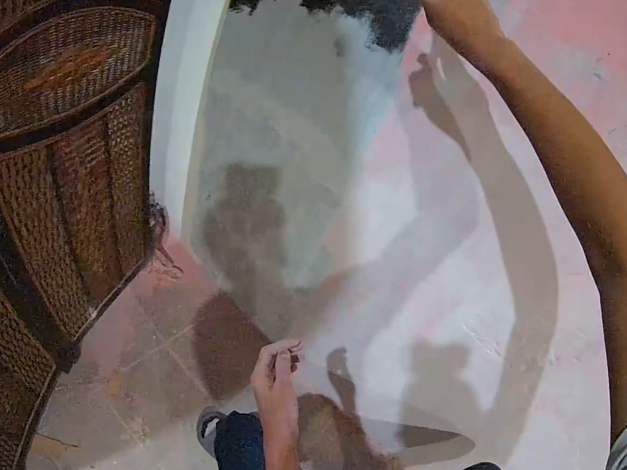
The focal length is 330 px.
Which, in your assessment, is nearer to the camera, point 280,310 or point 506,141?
point 506,141

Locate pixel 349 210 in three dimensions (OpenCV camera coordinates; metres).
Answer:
(0.079, -0.053, 0.718)

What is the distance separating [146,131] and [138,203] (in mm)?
238

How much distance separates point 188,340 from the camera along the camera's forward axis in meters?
1.097

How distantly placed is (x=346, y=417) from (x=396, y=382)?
34.9 cm

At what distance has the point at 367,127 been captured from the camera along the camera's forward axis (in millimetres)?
610

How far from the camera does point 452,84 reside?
472 millimetres

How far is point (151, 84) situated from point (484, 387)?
1077 mm

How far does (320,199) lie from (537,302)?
0.516 m

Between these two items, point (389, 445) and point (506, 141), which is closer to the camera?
point (506, 141)

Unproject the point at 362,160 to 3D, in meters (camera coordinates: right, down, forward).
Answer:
(0.096, -0.149, 0.643)

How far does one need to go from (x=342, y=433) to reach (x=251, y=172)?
930mm

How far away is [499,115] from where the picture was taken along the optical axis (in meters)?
0.442

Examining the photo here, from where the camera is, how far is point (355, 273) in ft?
2.572

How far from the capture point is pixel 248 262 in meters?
1.050

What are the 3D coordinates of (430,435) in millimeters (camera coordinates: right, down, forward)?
(354, 612, 825)

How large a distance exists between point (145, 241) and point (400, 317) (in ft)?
2.895

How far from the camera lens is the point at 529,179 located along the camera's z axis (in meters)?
0.443

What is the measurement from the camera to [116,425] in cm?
80.2

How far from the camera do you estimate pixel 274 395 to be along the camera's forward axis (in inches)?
16.13
